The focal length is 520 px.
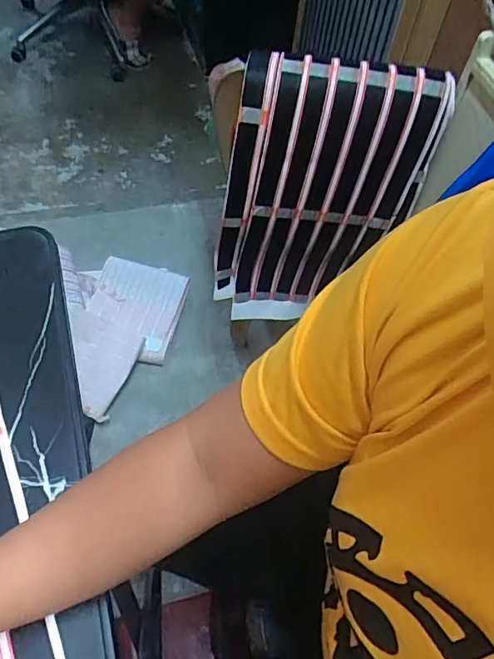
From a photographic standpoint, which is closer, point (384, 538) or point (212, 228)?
point (384, 538)

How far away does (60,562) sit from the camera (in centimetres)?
34.7

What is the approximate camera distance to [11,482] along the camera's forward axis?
1.401 feet

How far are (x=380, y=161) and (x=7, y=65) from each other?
1.87 m

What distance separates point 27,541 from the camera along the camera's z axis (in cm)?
35.3

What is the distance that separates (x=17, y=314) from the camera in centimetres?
52.6

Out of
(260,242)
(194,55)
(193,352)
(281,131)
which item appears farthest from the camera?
(194,55)

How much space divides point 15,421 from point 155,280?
0.91m

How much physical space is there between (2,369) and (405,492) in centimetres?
38.0

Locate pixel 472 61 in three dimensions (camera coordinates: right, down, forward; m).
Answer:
(0.279, -0.331, 0.640)

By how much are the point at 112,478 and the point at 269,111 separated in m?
0.50

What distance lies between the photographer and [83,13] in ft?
6.78

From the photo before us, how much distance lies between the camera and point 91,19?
2002mm

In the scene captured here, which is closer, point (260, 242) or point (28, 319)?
point (28, 319)

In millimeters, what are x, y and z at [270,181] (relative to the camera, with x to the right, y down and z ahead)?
(33, -207, 728)

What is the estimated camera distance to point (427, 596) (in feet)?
0.86

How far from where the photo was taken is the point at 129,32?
2.04m

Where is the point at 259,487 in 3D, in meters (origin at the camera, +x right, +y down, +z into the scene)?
(0.009, 0.114, 0.374)

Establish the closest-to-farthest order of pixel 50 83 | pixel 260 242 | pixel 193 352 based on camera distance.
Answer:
1. pixel 260 242
2. pixel 193 352
3. pixel 50 83

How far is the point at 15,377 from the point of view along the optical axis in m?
0.48

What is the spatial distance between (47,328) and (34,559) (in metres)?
0.23

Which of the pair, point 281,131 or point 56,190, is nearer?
point 281,131

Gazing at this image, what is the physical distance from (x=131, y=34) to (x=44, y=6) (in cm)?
60.8
